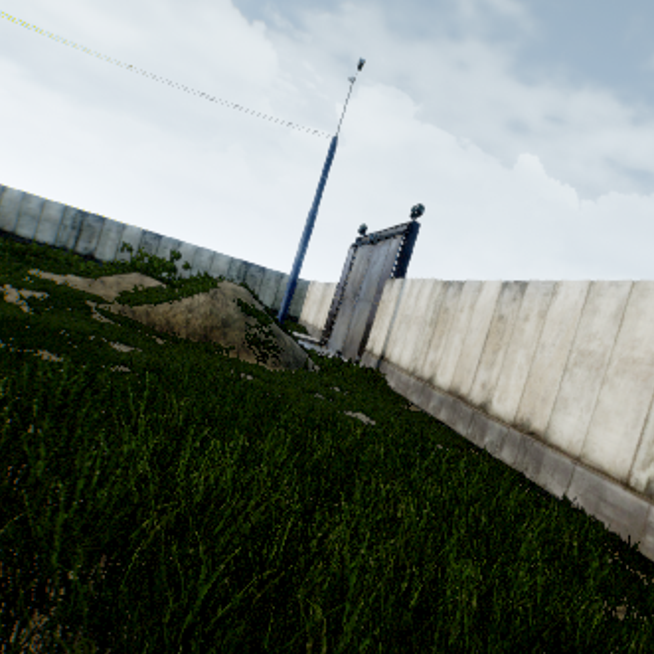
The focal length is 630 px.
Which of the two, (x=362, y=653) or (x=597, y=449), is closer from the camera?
(x=362, y=653)

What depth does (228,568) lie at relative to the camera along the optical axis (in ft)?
12.8

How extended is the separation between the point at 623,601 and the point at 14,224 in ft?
151

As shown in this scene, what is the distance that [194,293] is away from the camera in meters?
17.8

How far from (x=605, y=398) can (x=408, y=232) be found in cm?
1645

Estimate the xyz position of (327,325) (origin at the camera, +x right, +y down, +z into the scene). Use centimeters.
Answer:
(14, -5, 3571)

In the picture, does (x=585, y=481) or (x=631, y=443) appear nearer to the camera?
(x=631, y=443)

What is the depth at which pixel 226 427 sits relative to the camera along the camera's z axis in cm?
791

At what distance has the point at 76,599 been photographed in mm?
3000

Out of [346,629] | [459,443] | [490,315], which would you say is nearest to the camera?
[346,629]

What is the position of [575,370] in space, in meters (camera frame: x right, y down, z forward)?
(4.22, 0.75, 10.20)

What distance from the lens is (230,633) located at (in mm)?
3077

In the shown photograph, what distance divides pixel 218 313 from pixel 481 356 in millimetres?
7584

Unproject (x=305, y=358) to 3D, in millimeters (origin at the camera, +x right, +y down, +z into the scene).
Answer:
(-577, 993, 19425)

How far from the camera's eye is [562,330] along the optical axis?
36.1 ft

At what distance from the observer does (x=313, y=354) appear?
20.4 metres

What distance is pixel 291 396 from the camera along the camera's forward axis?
12.5 m

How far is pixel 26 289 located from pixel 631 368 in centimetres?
1262

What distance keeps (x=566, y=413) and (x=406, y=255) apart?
15.4 metres

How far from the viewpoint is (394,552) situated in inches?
186

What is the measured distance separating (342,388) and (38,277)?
7.80m

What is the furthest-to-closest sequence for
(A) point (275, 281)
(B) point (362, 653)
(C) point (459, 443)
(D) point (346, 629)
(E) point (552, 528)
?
1. (A) point (275, 281)
2. (C) point (459, 443)
3. (E) point (552, 528)
4. (B) point (362, 653)
5. (D) point (346, 629)

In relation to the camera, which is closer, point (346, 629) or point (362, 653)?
point (346, 629)
